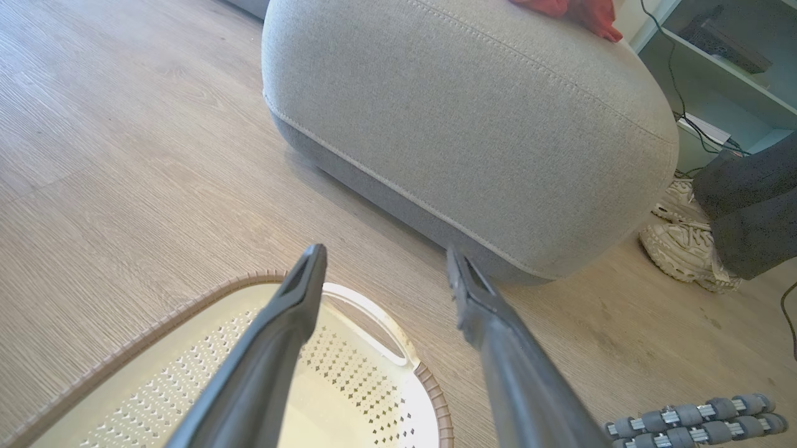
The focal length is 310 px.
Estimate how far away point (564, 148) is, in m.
0.33
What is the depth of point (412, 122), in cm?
38.3
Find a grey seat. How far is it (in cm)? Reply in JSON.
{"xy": [467, 125], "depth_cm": 35.5}
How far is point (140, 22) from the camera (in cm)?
72.6
